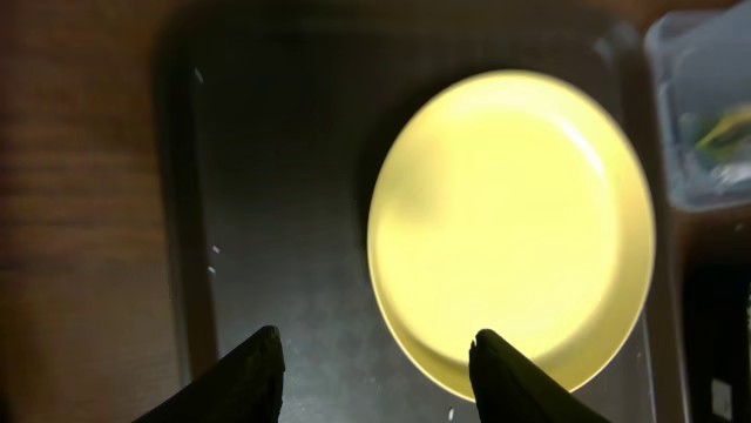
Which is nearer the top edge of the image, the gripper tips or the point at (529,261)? The point at (529,261)
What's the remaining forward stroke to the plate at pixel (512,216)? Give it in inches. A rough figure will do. About 5 inches
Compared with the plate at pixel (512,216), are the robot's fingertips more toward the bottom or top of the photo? Bottom
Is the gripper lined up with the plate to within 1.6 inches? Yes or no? No
